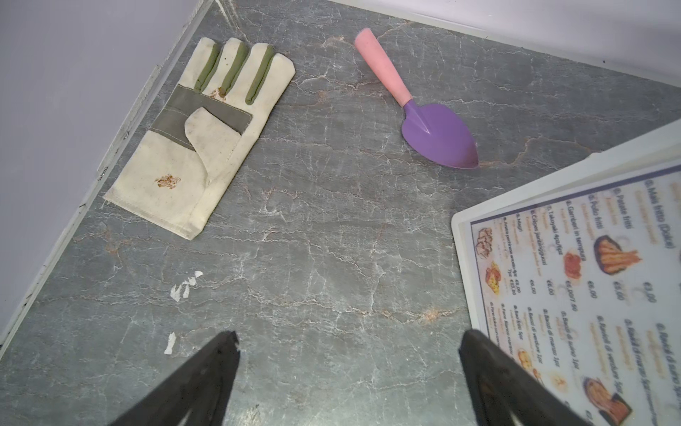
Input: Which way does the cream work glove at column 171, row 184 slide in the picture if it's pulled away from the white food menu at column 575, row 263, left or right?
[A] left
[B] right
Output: A
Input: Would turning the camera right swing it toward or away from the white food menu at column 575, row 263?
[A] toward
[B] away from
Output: A
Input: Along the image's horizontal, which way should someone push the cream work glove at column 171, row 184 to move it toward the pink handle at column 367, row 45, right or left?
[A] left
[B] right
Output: B
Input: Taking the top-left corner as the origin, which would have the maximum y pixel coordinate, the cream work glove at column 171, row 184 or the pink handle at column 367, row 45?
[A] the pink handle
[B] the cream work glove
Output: B
